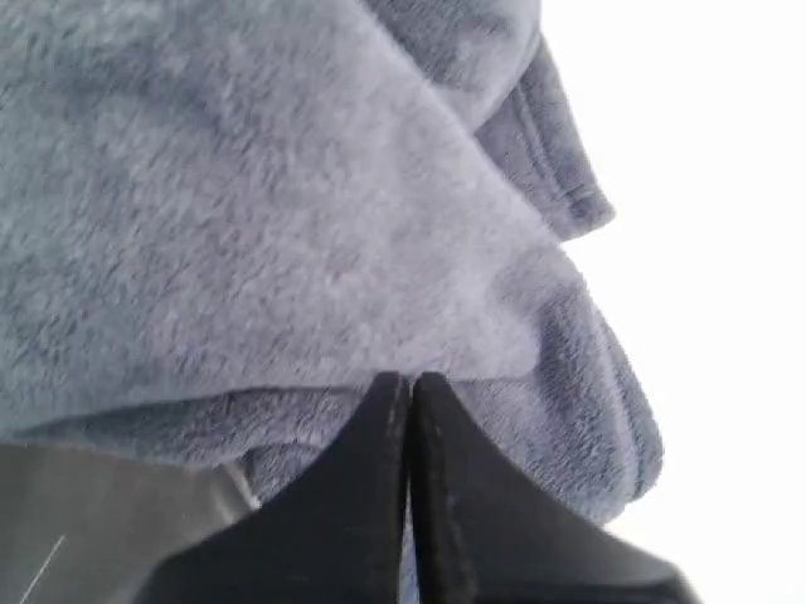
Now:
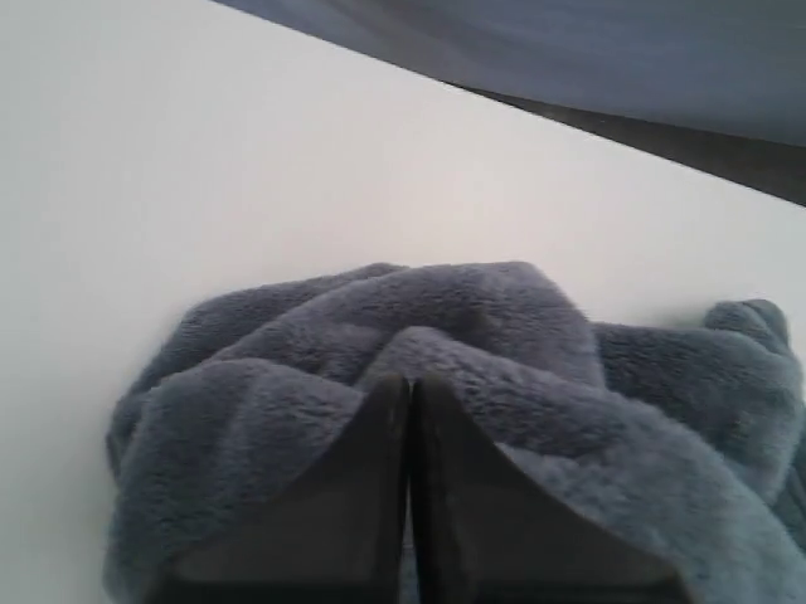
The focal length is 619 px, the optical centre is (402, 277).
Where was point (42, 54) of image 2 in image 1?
out of view
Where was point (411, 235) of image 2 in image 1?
out of view
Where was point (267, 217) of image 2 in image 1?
out of view
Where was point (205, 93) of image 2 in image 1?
out of view
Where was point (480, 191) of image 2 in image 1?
out of view
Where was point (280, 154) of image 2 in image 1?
out of view
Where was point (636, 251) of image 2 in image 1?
out of view
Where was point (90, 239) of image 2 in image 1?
out of view
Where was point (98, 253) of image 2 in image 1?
out of view
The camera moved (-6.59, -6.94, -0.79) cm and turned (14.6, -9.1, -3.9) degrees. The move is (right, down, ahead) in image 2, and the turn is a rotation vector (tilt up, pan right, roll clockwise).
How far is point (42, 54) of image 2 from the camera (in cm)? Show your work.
Match in image 1: out of view, so can't triangulate
Depth ≈ 40.3 cm
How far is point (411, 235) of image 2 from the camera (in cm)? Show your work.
Match in image 1: out of view, so can't triangulate
Depth ≈ 32.7 cm
